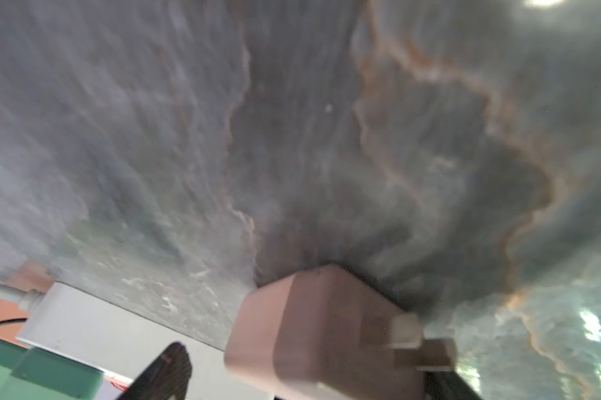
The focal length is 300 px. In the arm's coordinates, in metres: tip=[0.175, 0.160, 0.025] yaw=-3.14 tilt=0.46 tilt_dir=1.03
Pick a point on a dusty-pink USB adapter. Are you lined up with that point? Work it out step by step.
Dusty-pink USB adapter: at (307, 336)
Spot straight below the gripper: (311, 303)
Gap right in the image ≈ 0.002 m
Gap up in the image ≈ 0.033 m (measured in the arm's xy plane; from this camera angle, the point appears below the landing spot)
Image right, in the arm's axes = (cos(yaw), sin(yaw)) = (cos(-3.14), sin(-3.14)) = (-1.000, -0.002)
Image up, in the arm's axes = (-sin(yaw), cos(yaw)) = (0.002, -1.000)
Move = gap right × image right + gap up × image up = 0.002 × (-1.000, -0.002) + 0.033 × (0.002, -1.000) = (-0.002, -0.033) m
New position = tip + move = (0.175, 0.160) + (-0.002, -0.033) = (0.173, 0.127) m
Length of the move = √((-0.002)² + (-0.033)²) = 0.033 m
Lined up (within 0.02 m)? 0.033 ≥ 0.02, so no
